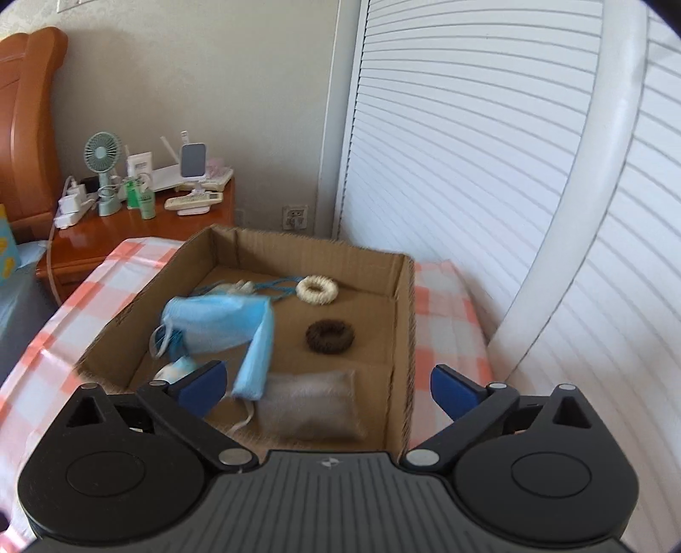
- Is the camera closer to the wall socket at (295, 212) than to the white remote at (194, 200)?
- no
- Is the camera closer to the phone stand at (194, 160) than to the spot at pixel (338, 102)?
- yes
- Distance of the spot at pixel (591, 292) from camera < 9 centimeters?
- no
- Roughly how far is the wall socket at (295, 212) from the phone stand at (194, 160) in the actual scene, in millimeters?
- 464 millimeters
